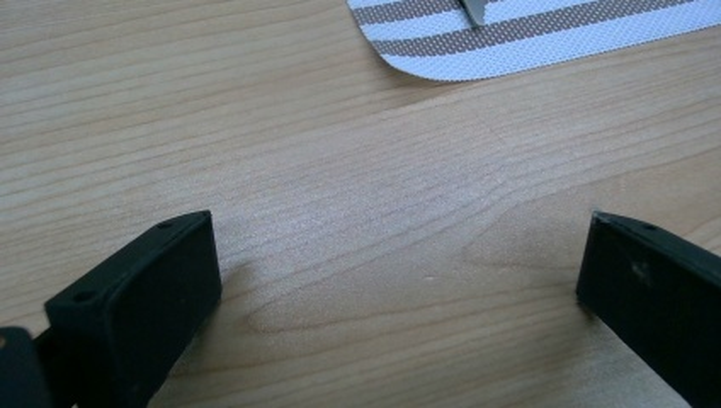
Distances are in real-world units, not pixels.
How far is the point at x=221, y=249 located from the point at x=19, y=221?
Around 0.060 m
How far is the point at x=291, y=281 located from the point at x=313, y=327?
Around 0.013 m
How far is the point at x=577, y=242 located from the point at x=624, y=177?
Around 0.029 m
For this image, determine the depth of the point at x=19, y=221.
Around 0.104 m
